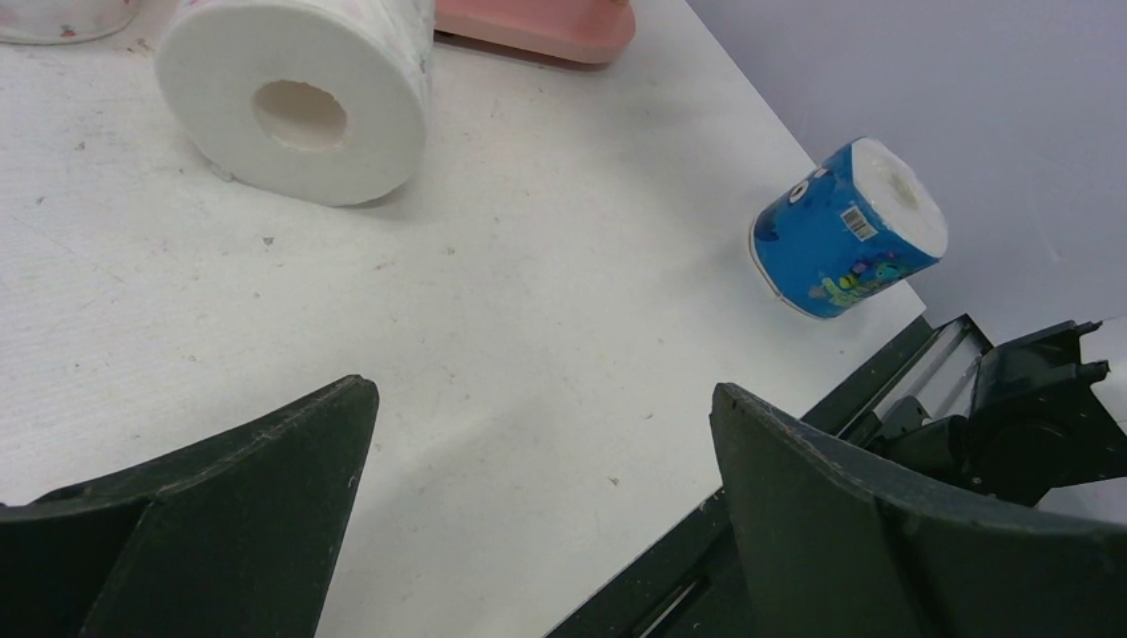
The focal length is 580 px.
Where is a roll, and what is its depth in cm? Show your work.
Location: (295, 76)
Edges: (168, 103), (427, 103)
Apparent size = 427 - 168 = 259 px
Actual size ≈ 10.8 cm
Distance from the camera = focal length · actual size / apparent size = 580 · 10.8 / 259 = 24.2 cm
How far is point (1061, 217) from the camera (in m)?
0.540
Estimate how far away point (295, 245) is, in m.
0.282
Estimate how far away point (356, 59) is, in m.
0.231
